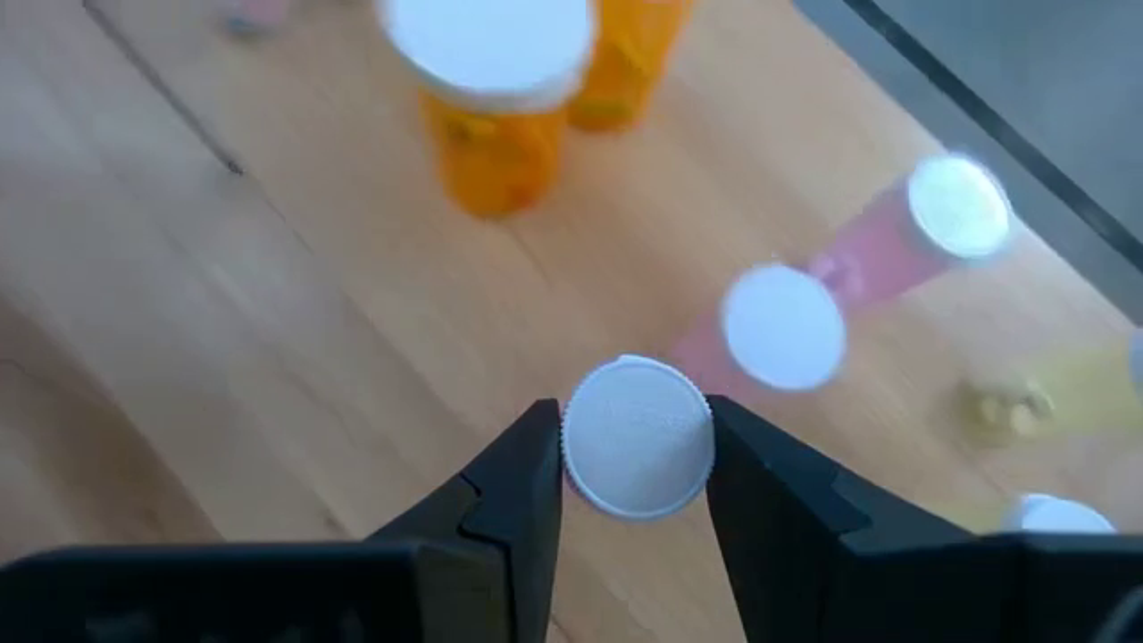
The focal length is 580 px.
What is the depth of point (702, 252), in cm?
18.8
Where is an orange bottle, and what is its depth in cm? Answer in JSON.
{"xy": [493, 52], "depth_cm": 12.1}
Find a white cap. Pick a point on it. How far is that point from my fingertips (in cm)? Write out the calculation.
Where the fingertips would meet: pixel (639, 424), depth ≈ 10.9 cm
White cap: pixel (636, 436), depth ≈ 9.4 cm
Ahead = object depth − fingertip depth = 9.4 − 10.9 = -1.5 cm
Right of the fingertips ≈ -0.2 cm
Down from the fingertips ≈ 0.0 cm
Total distance = √(ahead² + right² + down²) = √((-1.5)² + (-0.2)² + 0.0²) = 1.5 cm
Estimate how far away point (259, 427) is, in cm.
28.9
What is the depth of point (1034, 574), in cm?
3.6
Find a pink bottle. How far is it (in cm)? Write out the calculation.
Location: (934, 224)
Opposite edges: (886, 191), (929, 278)
Apparent size = √((929 − 886)² + (278 − 191)²) = 97 px
Real size ≈ 2.4 cm
Depth = focal length × real size ÷ apparent size = 580 × 2.4 ÷ 97 = 14.4 cm
